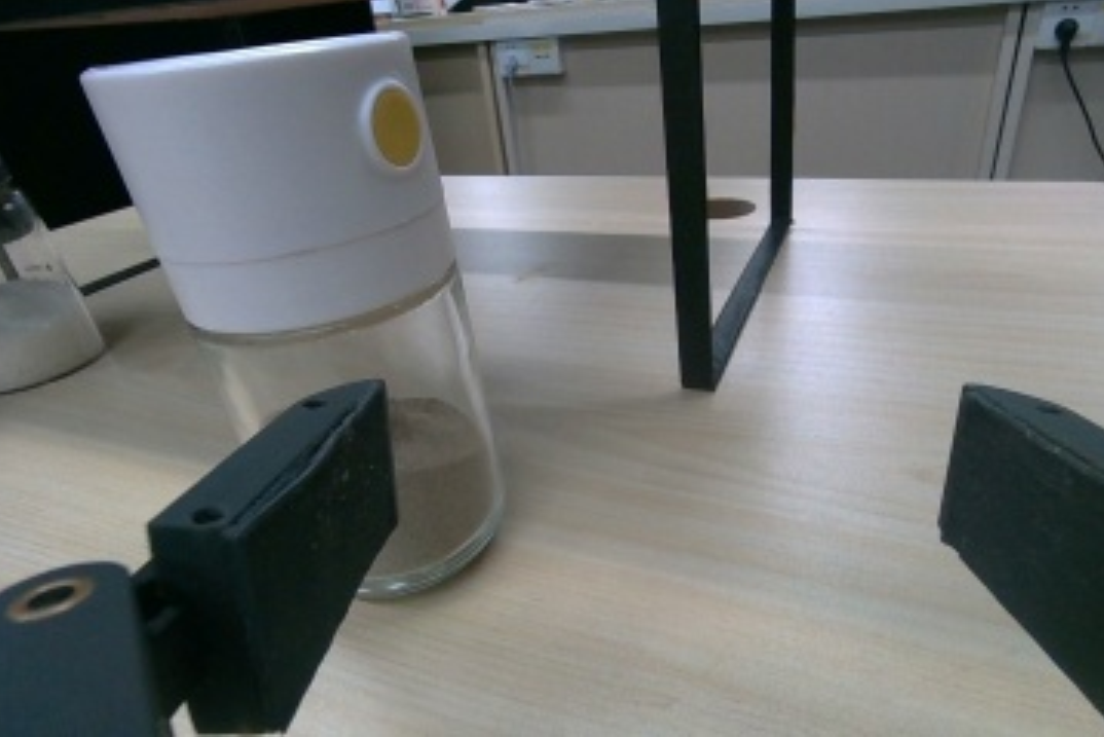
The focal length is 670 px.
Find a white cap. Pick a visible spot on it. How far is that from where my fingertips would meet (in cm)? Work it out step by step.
Where the fingertips would meet: pixel (656, 406), depth ~ 11.2 cm
White cap: pixel (269, 140), depth ~ 14.8 cm
Ahead = object depth - fingertip depth = 14.8 - 11.2 = 3.6 cm
Right of the fingertips ~ -8.3 cm
Down from the fingertips ~ -5.7 cm
Total distance = sqrt(ahead**2 + right**2 + down**2) = sqrt(3.6**2 + (-8.3)**2 + (-5.7)**2) = 10.7 cm
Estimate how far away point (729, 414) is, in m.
0.303
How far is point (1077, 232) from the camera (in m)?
0.470
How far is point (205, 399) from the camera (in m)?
0.360
